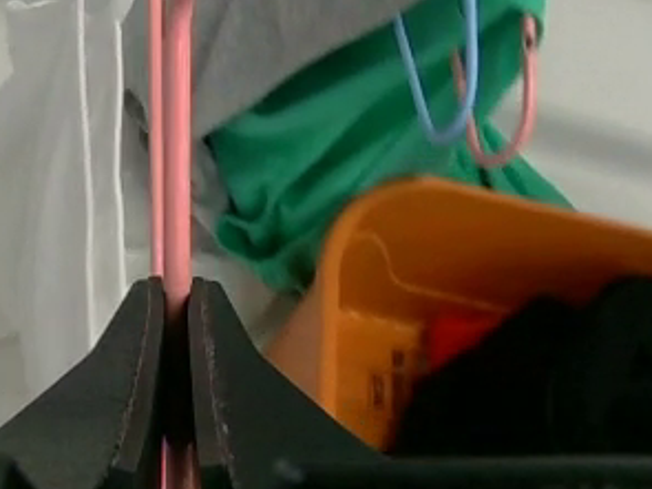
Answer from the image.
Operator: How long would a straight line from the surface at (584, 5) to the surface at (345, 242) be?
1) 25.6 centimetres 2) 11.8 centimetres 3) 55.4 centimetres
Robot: 3
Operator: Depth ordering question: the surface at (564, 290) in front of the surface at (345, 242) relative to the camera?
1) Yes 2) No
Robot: 2
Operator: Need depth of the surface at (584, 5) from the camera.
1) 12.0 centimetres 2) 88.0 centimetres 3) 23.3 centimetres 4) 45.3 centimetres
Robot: 2
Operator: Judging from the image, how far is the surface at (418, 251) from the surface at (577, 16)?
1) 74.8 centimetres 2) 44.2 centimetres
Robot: 2
